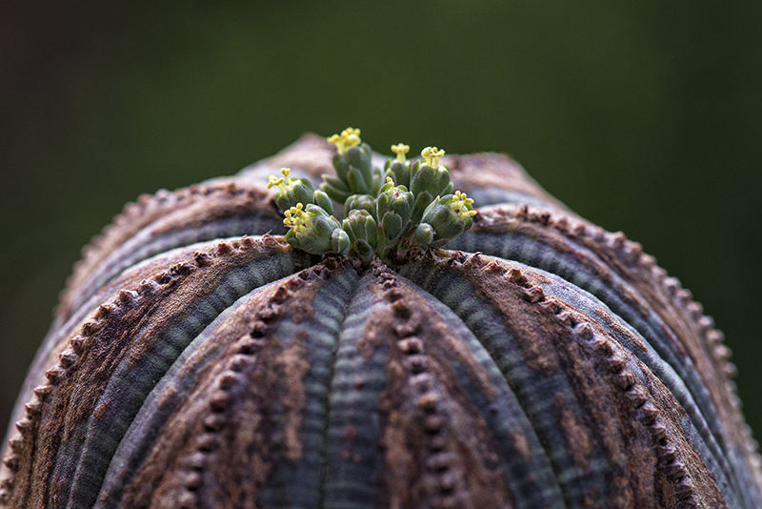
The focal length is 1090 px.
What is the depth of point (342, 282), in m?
0.10
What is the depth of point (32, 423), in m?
0.10
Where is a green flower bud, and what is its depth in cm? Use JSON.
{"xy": [354, 163], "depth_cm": 10.7}
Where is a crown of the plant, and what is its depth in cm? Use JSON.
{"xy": [372, 204], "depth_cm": 10.2}
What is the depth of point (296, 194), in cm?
10.3
